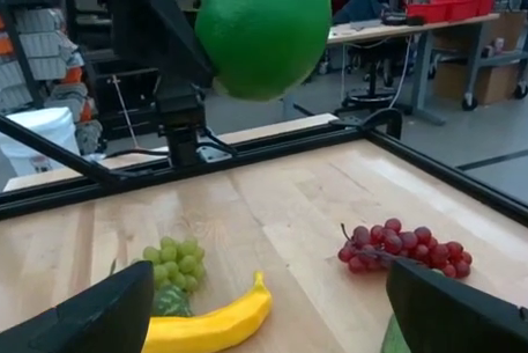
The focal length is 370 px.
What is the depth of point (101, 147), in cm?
300.4
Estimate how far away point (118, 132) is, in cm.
343.8
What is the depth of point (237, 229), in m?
0.528
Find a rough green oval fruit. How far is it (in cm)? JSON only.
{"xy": [261, 36], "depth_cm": 18.1}
